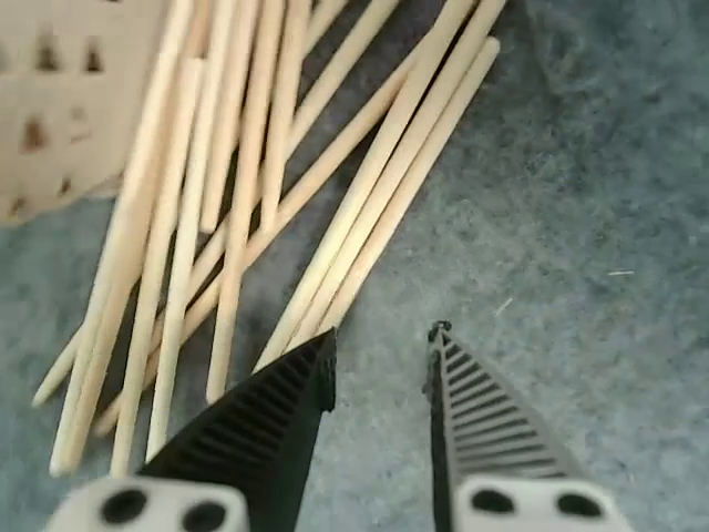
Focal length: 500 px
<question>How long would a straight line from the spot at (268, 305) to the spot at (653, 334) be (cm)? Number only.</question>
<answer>11.8</answer>
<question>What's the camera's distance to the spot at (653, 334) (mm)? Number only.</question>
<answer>150</answer>
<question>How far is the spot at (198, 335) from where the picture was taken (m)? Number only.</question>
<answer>0.171</answer>
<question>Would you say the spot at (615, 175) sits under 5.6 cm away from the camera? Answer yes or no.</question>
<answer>No.</answer>
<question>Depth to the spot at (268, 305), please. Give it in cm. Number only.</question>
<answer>16.3</answer>
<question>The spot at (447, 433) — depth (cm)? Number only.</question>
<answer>9.1</answer>
